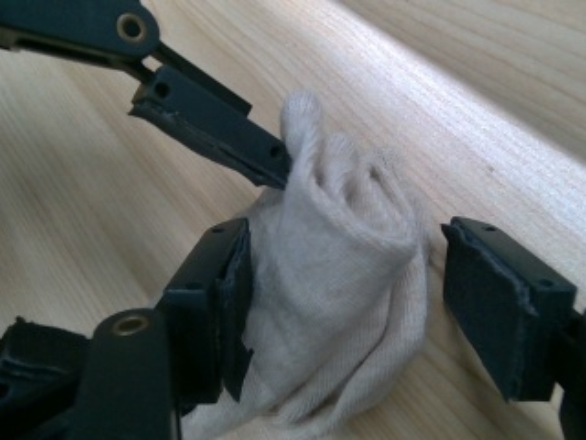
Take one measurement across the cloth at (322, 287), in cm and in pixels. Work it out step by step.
True span ≈ 3.7 cm
Edges: (254, 267), (423, 318)
Apparent span = √((423 − 254)² + (318 − 267)²) = 177 px
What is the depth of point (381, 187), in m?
0.089
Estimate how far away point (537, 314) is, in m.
0.063
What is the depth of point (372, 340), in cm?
8.0
